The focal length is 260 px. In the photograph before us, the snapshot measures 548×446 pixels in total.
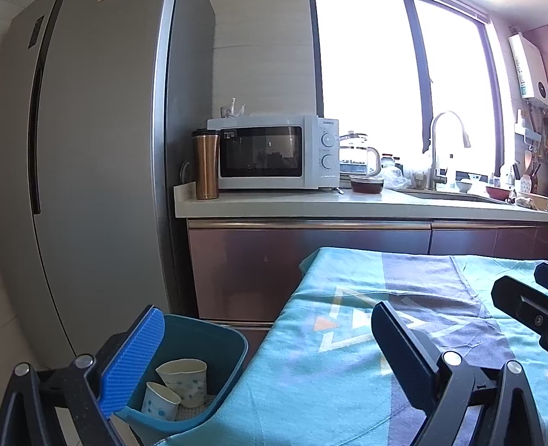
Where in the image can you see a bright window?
(400,65)

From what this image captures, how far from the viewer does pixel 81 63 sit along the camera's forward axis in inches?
19.22

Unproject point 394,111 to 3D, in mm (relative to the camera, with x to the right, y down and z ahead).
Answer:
(692, -644, 1268)

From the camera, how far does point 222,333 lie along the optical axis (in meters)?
0.361

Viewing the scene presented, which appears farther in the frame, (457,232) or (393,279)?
(457,232)

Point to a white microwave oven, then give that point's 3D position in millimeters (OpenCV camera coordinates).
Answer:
(278, 153), at (16, -227, 833)

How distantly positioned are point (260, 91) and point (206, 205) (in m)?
0.751

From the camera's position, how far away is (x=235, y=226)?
69.2cm

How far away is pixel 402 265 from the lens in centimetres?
45.1

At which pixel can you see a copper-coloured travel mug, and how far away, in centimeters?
(206, 164), 71.2 centimeters

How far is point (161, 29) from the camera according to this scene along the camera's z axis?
49.4 cm

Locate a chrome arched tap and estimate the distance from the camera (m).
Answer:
[433,149], 1.111 m

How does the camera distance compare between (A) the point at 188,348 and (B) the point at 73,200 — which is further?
(B) the point at 73,200

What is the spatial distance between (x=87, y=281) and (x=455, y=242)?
118.8cm

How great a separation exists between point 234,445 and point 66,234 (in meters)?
0.776

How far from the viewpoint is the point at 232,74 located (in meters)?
1.112

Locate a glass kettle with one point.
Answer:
(358,156)

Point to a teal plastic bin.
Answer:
[224,380]

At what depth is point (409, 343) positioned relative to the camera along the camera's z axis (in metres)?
0.076

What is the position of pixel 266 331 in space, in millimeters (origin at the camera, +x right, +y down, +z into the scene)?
(-21, 337, 760)

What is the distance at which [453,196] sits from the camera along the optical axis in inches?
44.00

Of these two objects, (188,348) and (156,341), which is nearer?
(156,341)

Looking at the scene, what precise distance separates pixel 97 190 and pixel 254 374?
629mm
